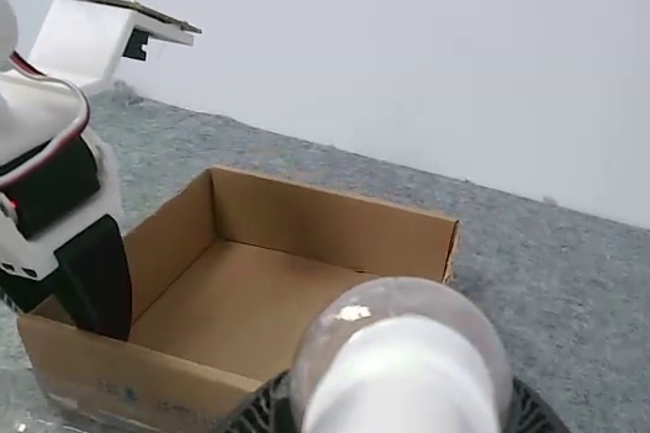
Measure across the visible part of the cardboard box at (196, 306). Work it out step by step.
Physical size ≈ 19.5 cm
Opposite edges: (54, 396), (368, 198)
Apparent size = √((368 − 54)² + (396 − 198)²) = 371 px
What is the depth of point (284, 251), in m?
0.379
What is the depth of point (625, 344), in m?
0.320
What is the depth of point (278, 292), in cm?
34.6
